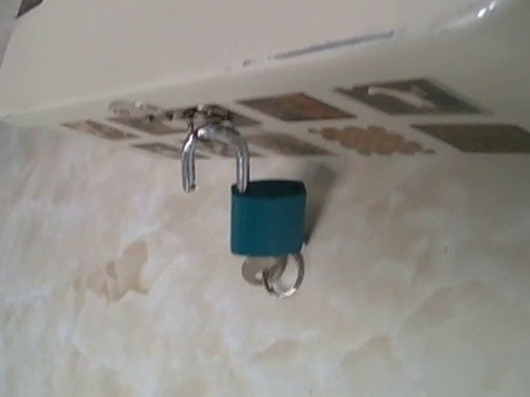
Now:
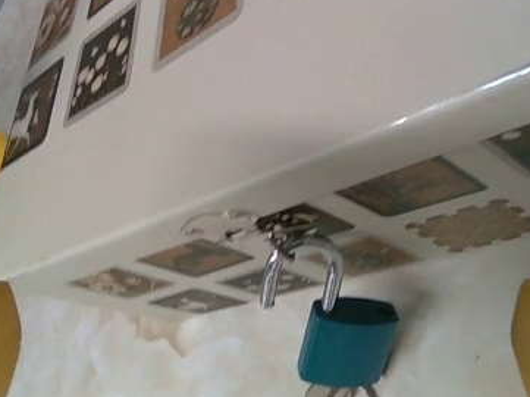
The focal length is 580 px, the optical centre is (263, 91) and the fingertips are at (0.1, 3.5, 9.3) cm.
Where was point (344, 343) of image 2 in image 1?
[263, 216]
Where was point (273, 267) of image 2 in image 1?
[188, 152]
